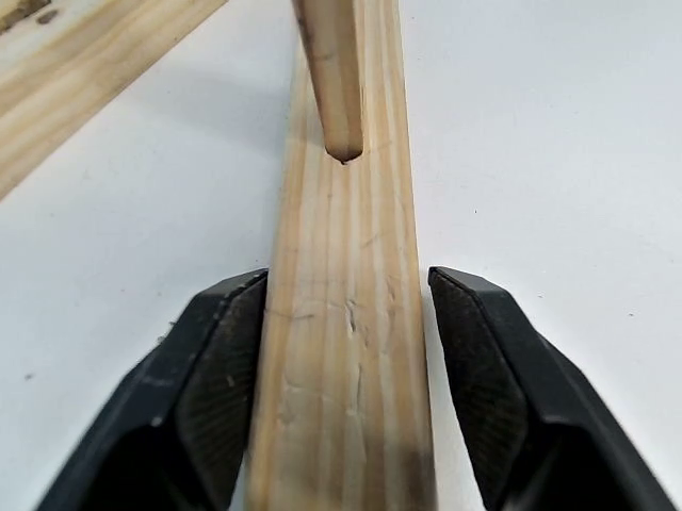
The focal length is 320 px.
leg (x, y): (346, 320)
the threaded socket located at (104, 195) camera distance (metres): not in view
